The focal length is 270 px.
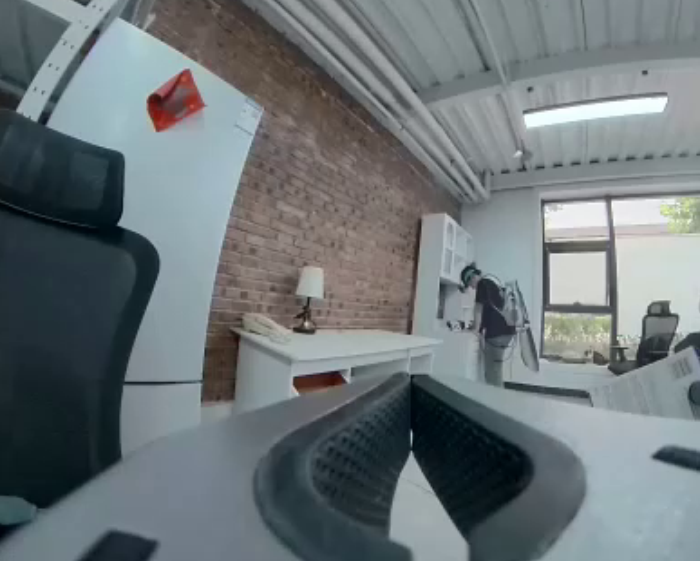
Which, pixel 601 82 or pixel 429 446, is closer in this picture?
pixel 429 446

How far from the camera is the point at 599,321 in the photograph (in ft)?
8.22

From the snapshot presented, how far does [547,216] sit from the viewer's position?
3029 millimetres

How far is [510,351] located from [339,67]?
8.784 feet

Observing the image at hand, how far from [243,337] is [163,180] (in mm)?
858

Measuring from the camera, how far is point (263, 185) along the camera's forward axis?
56.75 inches

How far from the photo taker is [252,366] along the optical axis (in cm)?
121.4

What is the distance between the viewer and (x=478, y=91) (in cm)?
167.0

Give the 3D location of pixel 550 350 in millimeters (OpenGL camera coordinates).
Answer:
(2473, -960, -2855)

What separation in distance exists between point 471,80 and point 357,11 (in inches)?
41.09

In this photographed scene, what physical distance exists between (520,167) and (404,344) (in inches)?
117.24

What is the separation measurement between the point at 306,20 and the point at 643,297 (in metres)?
4.32

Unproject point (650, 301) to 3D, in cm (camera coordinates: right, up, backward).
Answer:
(354.0, -38.8, -210.9)

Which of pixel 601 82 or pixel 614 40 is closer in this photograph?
pixel 614 40

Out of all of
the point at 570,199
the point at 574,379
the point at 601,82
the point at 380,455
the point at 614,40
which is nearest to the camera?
the point at 380,455

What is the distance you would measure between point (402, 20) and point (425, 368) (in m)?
2.48

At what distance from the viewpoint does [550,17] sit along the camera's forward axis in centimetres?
98.3

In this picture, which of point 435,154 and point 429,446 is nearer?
point 429,446

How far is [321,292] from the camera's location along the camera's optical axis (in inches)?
62.87

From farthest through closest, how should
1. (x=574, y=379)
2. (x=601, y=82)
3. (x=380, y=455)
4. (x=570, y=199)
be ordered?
(x=570, y=199), (x=574, y=379), (x=601, y=82), (x=380, y=455)

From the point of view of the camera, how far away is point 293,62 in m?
1.44

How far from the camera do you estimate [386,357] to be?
4.689 ft

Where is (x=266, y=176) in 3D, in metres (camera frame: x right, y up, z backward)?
(-0.477, 0.565, -1.453)
